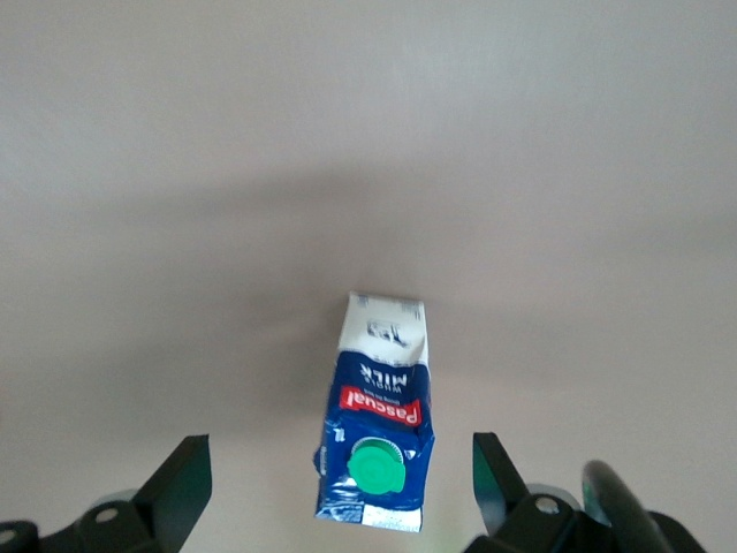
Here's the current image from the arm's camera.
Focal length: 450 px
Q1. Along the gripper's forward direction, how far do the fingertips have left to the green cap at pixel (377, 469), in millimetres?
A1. Approx. 109 millimetres.

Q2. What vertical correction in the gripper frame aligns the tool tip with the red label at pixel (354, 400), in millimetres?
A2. For the arm to point straight at the red label at pixel (354, 400), its up/down shift in the end effector's frame is 43 millimetres down.

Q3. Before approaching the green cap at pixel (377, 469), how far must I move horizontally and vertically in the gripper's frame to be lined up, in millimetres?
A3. Aligning the claw with the green cap at pixel (377, 469) in the tool frame takes 16 millimetres right and 74 millimetres down.

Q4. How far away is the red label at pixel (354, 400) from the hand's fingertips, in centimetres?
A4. Around 15.1 centimetres to the red label at pixel (354, 400).

